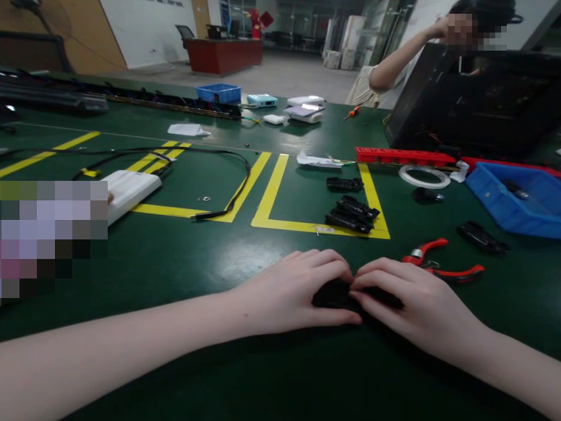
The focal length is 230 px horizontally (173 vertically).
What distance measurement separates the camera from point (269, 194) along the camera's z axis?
15.65 inches

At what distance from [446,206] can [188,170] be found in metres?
0.48

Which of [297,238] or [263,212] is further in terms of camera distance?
[263,212]

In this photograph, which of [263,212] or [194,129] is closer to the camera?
[263,212]

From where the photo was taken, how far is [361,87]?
1192 mm

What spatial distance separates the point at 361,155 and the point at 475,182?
23.4 cm

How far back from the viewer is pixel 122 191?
0.35 metres

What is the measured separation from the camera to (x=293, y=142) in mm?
583

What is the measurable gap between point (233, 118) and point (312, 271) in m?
0.67

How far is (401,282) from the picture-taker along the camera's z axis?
0.663 feet

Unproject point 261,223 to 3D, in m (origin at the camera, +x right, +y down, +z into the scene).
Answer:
(-0.026, 0.023, 0.341)

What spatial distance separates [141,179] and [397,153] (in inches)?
18.64

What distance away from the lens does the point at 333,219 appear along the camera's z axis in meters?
0.34

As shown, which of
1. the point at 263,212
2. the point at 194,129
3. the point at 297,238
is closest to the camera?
the point at 297,238

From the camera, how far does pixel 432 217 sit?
364mm

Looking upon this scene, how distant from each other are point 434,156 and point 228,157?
0.43 meters

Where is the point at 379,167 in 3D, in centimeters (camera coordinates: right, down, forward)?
(22.5, -12.9, 49.7)

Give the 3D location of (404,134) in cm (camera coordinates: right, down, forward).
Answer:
(32.1, -26.0, 55.3)

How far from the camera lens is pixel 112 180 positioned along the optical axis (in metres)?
0.37

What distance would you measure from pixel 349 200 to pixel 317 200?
0.05 m

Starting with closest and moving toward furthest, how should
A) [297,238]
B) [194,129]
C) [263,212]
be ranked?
[297,238] → [263,212] → [194,129]

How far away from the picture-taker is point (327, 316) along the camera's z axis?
0.22 metres
